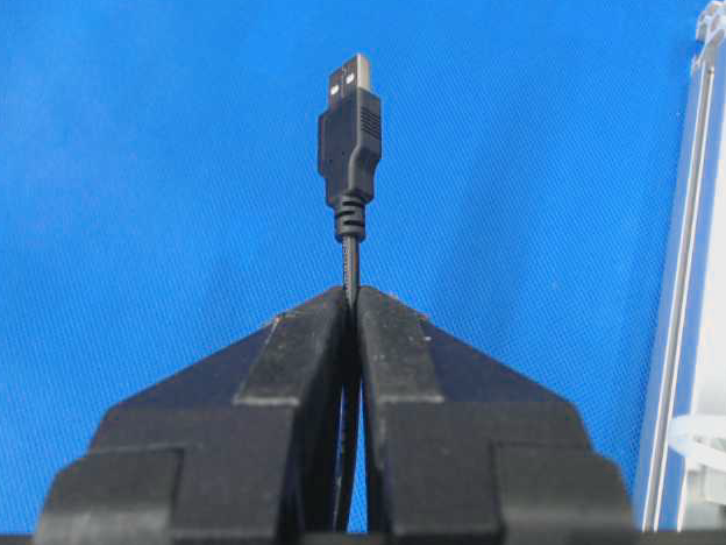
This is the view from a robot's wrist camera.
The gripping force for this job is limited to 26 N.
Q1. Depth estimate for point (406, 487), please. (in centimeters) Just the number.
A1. 6.8

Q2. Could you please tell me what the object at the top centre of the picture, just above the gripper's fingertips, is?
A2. It is a USB plug on the end of a cable.

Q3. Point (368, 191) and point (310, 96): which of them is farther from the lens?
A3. point (310, 96)

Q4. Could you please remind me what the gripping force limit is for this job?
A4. 26 N

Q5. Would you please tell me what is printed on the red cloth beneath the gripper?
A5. The surface is blue, not red, and no print is visible.

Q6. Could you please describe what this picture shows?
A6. A dark two-fingered gripper holds a cable by its cord above a bright surface, with a pale metallic structure along one side.

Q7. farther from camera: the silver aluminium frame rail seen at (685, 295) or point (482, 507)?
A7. silver aluminium frame rail seen at (685, 295)

